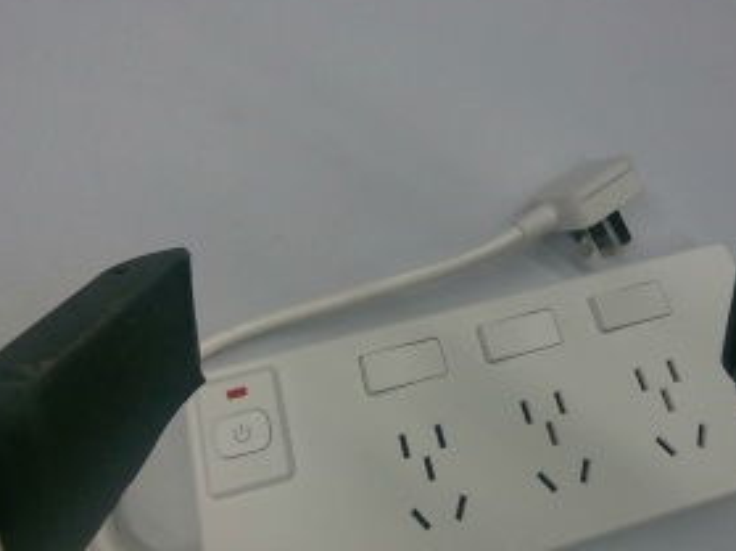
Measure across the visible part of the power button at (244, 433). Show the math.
Real size ~ 1.9 cm
Opposite edges: (214, 441), (270, 427)
Size in pixels = sqrt((270 - 214)**2 + (441 - 427)**2) = 58 px
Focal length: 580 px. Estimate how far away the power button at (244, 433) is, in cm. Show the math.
Depth = focal length * real size / size in pixels = 580 * 1.9 / 58 = 19.0 cm
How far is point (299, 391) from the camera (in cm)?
19.9
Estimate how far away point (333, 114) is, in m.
0.270
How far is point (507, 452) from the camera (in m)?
0.194
